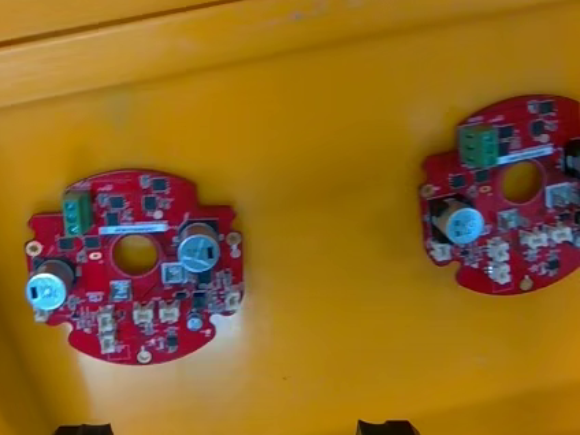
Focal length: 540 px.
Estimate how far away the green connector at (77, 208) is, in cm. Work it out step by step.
True span ≈ 1.7 cm
Endpoints: (77, 192), (77, 235)
Span in pixels = 235 - 192 = 43 px
Distance = focal length * true span / span in pixels = 540 * 1.7 / 43 = 21.3 cm
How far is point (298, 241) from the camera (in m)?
0.243
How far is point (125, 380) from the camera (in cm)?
26.9
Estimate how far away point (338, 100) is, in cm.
21.7
